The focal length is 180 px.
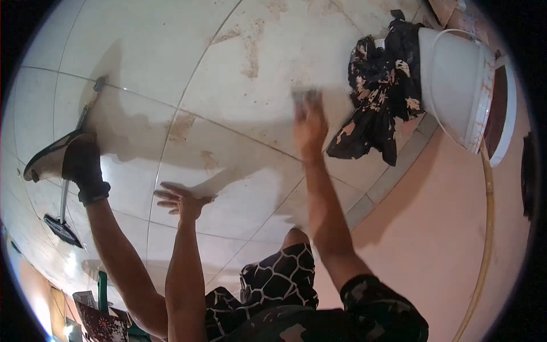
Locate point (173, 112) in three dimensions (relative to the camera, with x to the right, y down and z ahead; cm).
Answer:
(-19.8, -13.5, 31.9)

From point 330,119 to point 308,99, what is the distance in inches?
4.59

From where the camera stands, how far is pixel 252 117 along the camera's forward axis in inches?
14.98

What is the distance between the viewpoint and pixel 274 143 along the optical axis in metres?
0.43

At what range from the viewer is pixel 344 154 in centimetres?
51.3

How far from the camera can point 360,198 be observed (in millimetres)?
725

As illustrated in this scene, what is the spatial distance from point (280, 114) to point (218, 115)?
14.2 centimetres

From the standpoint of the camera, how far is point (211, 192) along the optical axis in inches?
18.83

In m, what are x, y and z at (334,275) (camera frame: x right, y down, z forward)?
(0.123, 0.180, 0.266)

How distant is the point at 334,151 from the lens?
19.81 inches

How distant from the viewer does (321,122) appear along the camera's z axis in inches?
13.03

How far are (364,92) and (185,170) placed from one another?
0.53 meters

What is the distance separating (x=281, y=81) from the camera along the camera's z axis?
341 mm

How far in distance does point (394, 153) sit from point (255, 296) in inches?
24.59

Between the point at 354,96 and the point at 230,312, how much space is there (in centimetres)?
68.9

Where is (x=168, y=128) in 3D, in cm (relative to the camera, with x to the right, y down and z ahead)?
(-21.8, -10.6, 33.6)

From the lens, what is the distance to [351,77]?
0.35m
